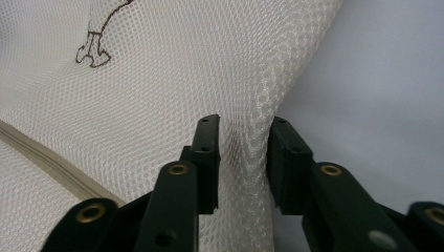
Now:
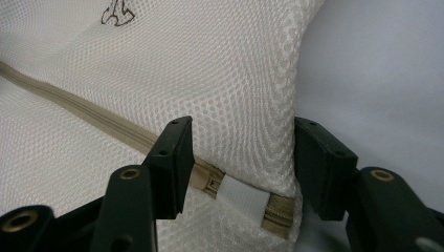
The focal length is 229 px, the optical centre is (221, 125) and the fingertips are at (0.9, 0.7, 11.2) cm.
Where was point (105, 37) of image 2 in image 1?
[78, 79]
